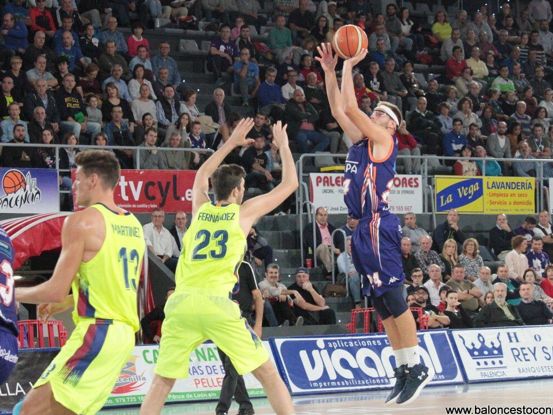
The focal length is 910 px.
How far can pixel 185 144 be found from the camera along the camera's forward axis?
17.4 m

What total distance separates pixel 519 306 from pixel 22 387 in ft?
28.5

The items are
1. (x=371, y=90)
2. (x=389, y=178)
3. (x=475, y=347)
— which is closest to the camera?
(x=389, y=178)

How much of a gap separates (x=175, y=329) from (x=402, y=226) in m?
11.4

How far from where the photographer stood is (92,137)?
16.8 m

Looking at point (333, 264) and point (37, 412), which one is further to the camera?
point (333, 264)

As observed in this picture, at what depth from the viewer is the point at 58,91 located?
1694cm

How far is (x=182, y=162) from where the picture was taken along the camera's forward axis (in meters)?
16.8

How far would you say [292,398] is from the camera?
12558 millimetres

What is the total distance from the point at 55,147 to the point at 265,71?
7241 mm

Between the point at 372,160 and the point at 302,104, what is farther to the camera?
the point at 302,104

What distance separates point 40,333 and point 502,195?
422 inches

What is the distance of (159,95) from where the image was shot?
1862 cm

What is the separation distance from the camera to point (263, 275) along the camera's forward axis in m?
15.8

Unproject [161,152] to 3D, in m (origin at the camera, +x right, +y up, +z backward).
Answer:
(-2.12, 1.02, -16.71)

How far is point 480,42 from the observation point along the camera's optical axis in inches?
1019

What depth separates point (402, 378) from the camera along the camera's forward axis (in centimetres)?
791

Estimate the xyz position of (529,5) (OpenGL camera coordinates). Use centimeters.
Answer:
(783, 624, -2825)

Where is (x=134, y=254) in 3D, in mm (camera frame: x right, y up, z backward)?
(-873, -286, -5569)

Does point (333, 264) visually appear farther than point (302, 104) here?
No

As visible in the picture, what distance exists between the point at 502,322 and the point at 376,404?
476 cm

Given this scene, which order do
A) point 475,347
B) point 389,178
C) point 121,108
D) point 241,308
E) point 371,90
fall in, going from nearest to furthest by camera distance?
point 389,178 < point 241,308 < point 475,347 < point 121,108 < point 371,90

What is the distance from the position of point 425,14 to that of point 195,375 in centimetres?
1911
